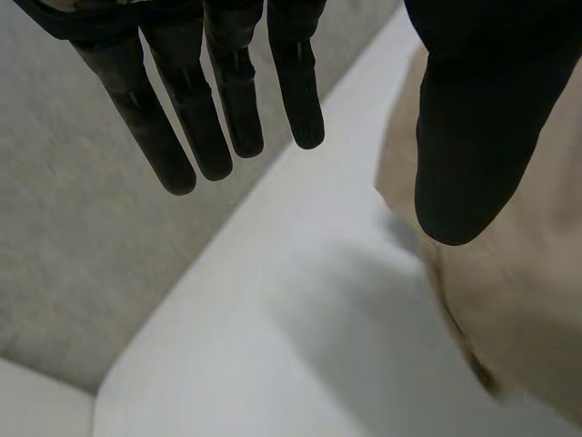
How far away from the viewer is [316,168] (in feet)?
1.556

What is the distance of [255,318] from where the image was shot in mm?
351

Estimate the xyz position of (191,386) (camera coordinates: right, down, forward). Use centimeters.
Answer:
(-10.1, 16.6, 35.7)

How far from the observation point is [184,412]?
0.336 metres

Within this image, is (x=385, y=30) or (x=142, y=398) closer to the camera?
(x=142, y=398)

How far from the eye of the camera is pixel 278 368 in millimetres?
281

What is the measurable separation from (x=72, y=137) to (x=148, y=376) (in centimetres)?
33.4

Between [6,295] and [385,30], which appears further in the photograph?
[385,30]

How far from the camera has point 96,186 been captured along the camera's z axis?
1.666 feet

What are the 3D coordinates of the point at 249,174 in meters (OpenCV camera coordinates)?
(-0.071, -0.079, 0.601)

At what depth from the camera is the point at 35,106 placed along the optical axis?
461 mm

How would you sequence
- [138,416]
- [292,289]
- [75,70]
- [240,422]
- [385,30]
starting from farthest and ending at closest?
[385,30]
[75,70]
[138,416]
[292,289]
[240,422]

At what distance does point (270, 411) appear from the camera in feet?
0.849

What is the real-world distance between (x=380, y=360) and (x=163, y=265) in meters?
0.433

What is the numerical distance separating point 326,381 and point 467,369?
0.094 meters

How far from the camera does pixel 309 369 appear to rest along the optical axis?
0.258 m

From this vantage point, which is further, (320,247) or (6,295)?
(6,295)

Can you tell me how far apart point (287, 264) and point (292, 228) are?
0.056 metres

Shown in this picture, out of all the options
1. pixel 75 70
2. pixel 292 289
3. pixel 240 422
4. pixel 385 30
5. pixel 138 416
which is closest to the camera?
pixel 240 422

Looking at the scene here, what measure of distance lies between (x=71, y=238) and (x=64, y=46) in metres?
0.258

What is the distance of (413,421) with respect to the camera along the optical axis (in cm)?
18.4

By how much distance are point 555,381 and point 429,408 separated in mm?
58

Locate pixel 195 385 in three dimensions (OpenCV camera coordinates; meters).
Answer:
(-0.095, 0.162, 0.351)
